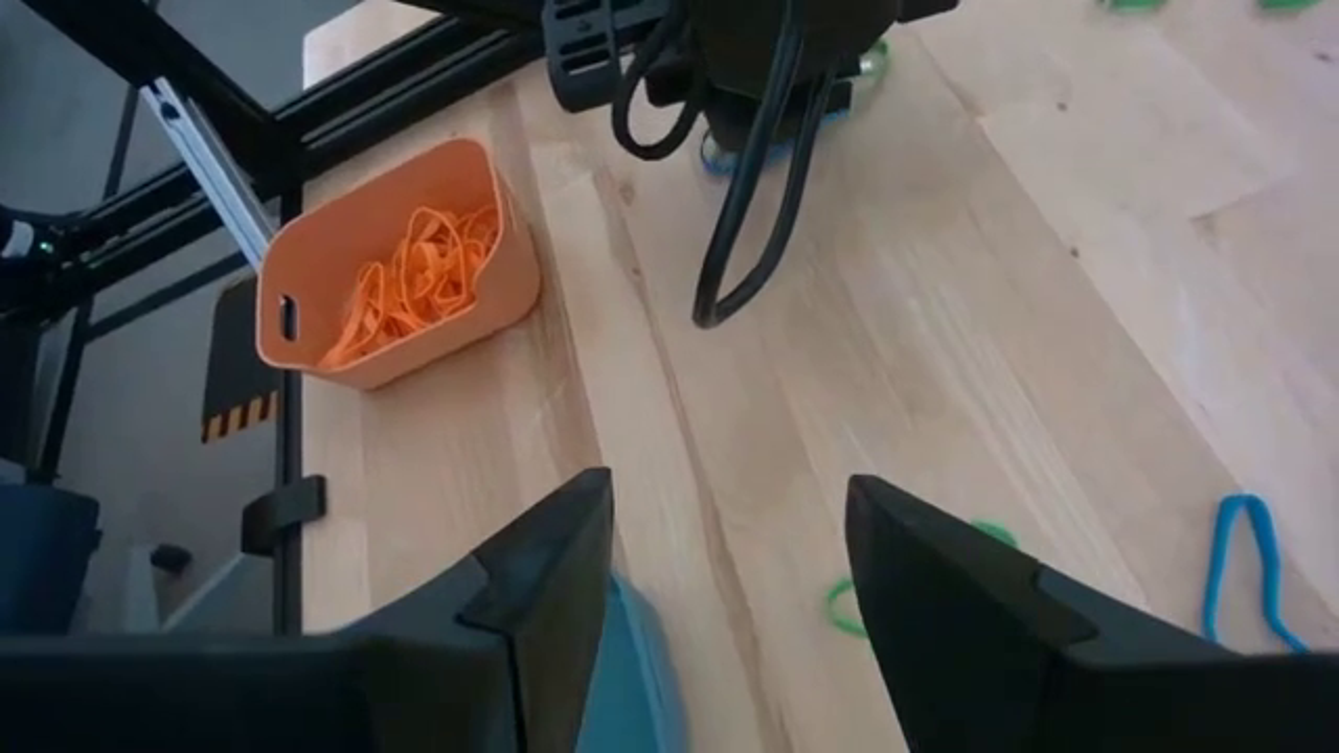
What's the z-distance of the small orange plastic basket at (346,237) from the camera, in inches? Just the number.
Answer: 16.1
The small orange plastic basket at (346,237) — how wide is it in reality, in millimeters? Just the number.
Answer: 160
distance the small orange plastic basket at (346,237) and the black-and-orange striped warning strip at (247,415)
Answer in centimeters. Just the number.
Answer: 152.8
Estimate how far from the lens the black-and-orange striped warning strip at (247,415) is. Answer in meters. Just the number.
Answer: 1.665
